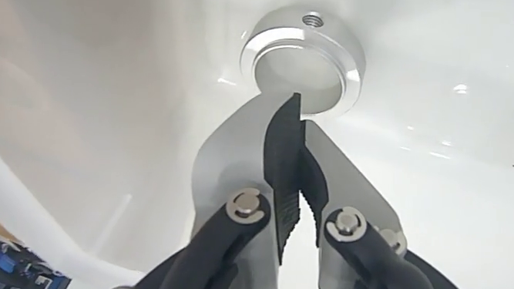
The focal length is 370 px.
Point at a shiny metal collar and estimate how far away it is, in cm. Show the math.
Location: (304, 58)
Opposite edges: (252, 30), (360, 84)
Span in pixels = √((360 − 252)² + (84 − 30)²) = 121 px
Real span ≈ 4.6 cm
Depth = focal length × real span / span in pixels = 370 × 4.6 / 121 = 14.1 cm
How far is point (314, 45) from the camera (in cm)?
13.4
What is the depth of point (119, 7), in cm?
12.6
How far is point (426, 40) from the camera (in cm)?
13.3
